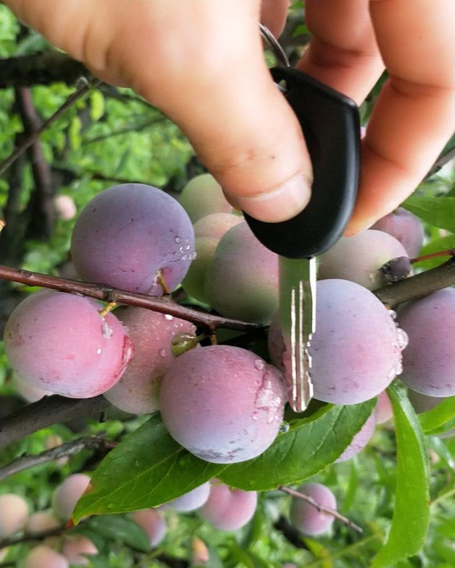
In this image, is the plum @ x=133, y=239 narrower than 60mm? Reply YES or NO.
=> YES
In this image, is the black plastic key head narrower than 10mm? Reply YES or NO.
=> NO
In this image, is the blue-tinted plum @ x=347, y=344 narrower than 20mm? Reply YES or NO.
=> NO
